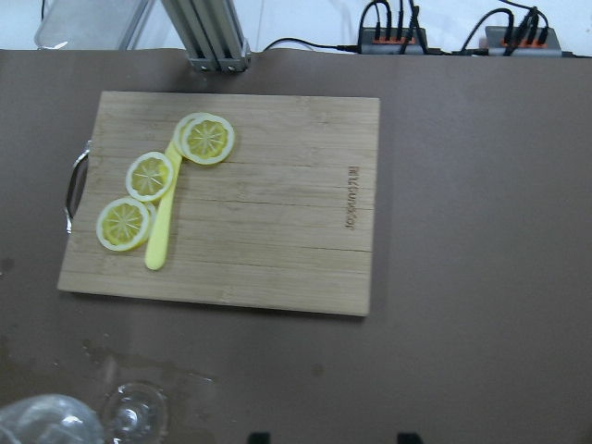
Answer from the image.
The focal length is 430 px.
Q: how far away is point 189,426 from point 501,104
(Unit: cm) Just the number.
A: 47.6
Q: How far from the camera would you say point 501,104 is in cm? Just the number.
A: 47.7
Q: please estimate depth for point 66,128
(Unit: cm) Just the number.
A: 52.3
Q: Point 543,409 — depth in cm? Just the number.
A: 39.5
